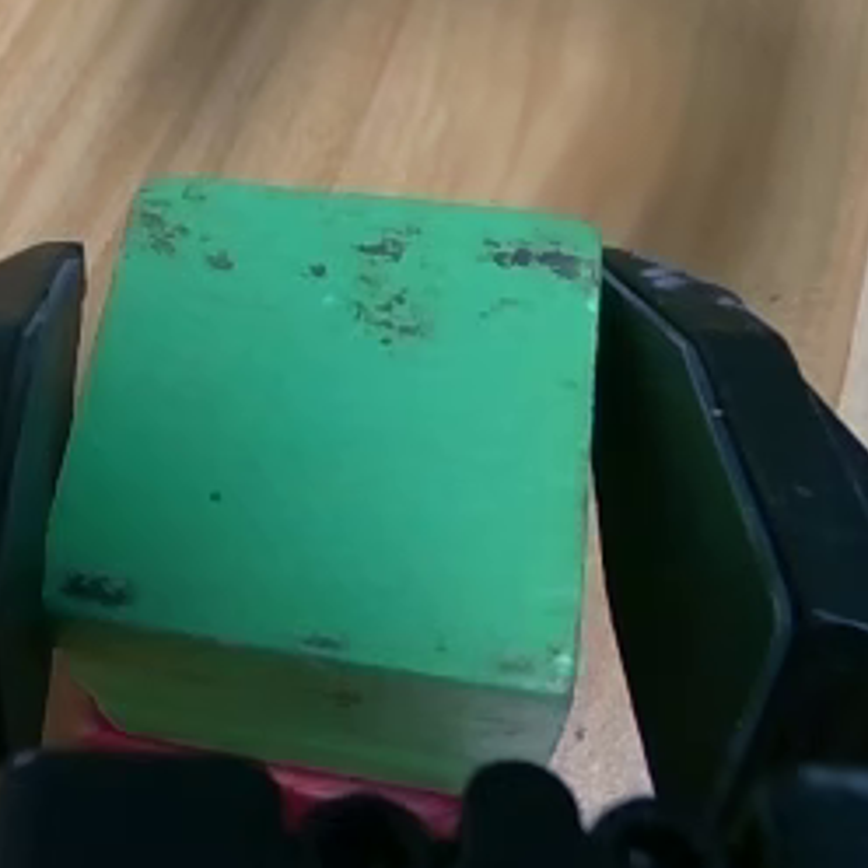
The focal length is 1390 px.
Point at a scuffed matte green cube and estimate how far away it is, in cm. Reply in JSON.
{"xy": [320, 516], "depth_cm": 10.1}
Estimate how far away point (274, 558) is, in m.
0.100
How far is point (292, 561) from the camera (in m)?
0.100
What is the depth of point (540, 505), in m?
0.100
